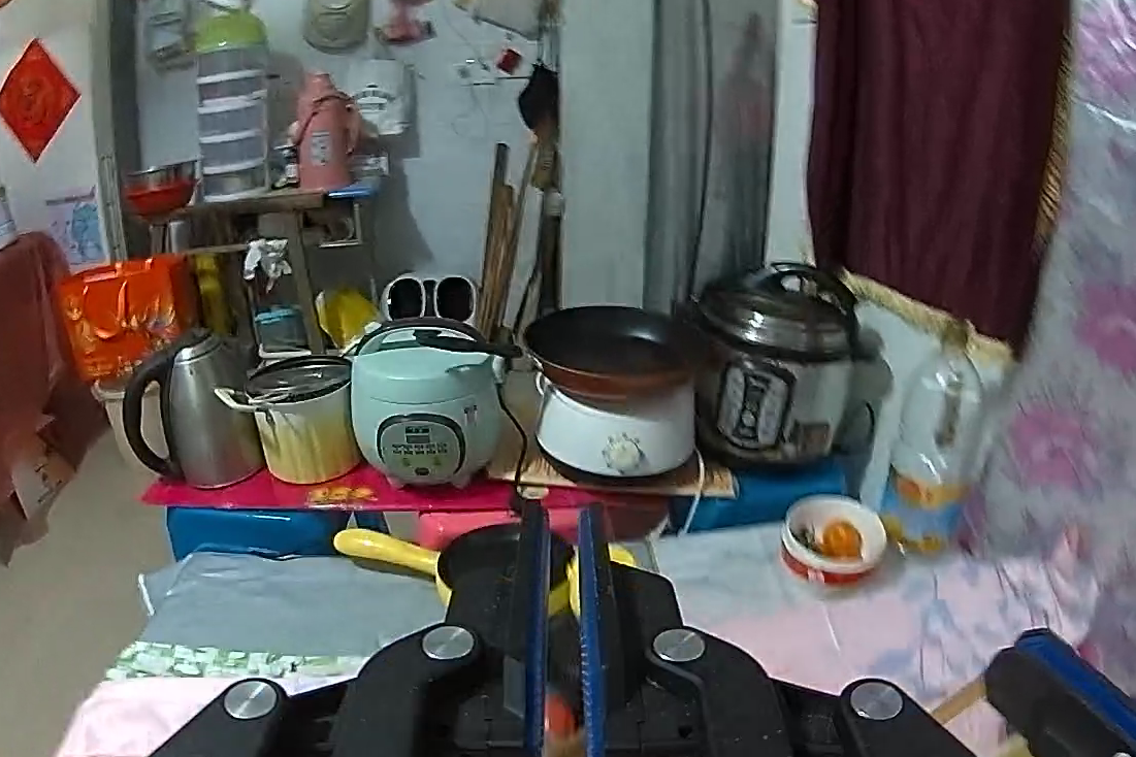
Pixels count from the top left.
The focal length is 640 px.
In reality, the rice cooker near (425, 377) is 0.201 meters wide.
